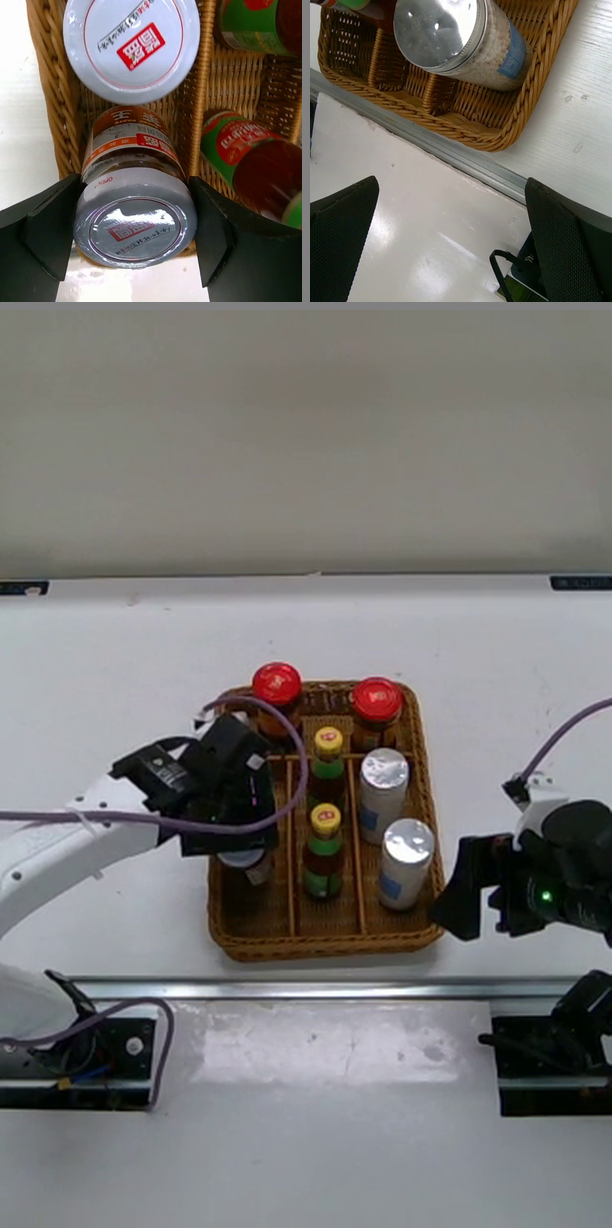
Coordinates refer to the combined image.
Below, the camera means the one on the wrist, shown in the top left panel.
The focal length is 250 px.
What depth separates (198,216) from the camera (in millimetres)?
84

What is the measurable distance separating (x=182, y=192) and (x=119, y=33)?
0.072m

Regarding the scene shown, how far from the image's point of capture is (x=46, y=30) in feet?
0.454

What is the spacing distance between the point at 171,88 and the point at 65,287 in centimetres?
9.2

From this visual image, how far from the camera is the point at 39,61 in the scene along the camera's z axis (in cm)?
14.4

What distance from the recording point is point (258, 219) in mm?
79

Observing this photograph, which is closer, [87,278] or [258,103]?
[87,278]

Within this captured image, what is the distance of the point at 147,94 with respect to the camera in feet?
0.386

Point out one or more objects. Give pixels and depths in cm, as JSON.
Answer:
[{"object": "short silver-lidded jar", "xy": [136, 223], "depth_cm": 10.3}, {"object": "divider", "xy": [189, 135], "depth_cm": 19.9}]

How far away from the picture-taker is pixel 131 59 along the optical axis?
0.357 ft

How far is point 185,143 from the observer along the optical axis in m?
0.211

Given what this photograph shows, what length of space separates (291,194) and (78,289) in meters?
0.116

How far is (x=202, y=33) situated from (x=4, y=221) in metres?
0.152

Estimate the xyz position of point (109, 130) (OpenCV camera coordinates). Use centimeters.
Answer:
(-2.4, -1.2, 14.4)

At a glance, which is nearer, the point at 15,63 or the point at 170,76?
the point at 170,76

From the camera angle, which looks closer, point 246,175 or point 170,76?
point 170,76

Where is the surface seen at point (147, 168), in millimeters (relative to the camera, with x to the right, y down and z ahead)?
(-2, 8, 108)

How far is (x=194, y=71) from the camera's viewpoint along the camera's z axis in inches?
7.00
